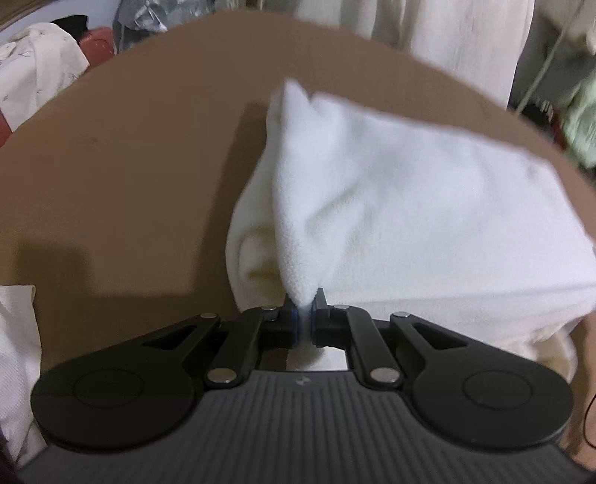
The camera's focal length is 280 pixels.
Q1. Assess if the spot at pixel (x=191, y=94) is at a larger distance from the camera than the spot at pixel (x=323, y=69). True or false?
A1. false

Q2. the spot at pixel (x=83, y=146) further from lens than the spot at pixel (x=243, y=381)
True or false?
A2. true

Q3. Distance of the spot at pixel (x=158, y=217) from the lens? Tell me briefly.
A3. Roughly 222 millimetres from the viewpoint.

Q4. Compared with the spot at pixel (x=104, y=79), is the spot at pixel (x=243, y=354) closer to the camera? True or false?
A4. true

